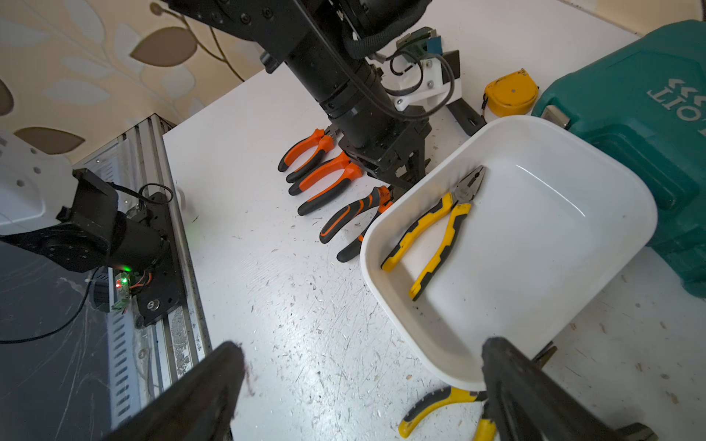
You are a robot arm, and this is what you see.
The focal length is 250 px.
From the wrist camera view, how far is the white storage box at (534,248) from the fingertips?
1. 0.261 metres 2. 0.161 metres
1. 0.261 metres
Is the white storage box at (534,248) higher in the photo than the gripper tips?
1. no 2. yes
2. yes
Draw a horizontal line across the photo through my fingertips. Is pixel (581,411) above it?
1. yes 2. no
2. no
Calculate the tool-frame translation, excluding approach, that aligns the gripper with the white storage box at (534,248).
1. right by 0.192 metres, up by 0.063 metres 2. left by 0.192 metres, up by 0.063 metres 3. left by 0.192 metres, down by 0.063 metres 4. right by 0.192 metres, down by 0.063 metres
4. right by 0.192 metres, down by 0.063 metres
